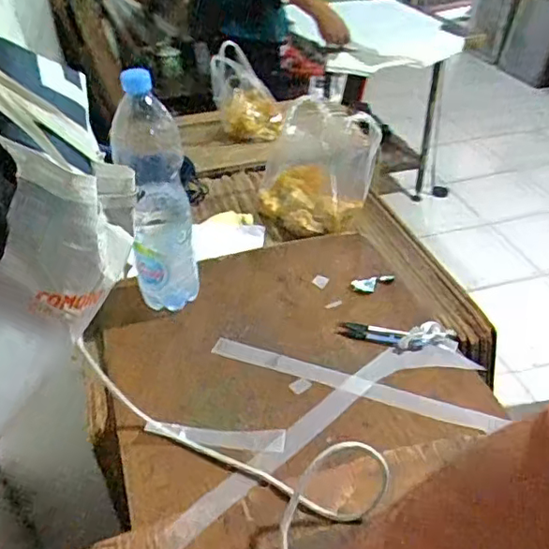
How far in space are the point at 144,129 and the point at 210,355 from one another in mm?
306

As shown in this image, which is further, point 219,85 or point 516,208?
point 516,208

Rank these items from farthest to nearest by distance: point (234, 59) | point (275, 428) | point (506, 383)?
point (506, 383), point (234, 59), point (275, 428)

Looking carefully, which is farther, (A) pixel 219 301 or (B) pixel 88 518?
(B) pixel 88 518

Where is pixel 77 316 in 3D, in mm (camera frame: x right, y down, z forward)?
(-128, 27, 378)

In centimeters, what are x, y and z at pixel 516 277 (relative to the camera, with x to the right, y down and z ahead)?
(94.6, 1.3, 227.6)

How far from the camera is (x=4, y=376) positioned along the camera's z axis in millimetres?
380

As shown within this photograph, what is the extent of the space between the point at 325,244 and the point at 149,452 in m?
0.448

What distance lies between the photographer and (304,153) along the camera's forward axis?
1.053 meters

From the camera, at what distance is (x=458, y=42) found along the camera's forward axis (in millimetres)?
2123

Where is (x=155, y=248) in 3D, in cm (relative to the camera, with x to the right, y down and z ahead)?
(-16.0, -3.5, 78.6)

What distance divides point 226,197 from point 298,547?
0.707m

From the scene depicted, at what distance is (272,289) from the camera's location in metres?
0.884

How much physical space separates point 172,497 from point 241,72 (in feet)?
3.275

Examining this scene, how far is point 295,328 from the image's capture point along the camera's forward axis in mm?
819

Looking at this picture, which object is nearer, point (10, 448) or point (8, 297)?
point (8, 297)

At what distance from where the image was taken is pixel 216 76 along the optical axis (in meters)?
1.303

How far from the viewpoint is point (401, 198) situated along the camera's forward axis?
2.688 metres

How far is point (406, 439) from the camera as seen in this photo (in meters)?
0.674

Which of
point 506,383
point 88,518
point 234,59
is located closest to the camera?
point 88,518

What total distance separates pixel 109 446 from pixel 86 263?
42.6 cm

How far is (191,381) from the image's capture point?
753 mm

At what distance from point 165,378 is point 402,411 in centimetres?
30.0
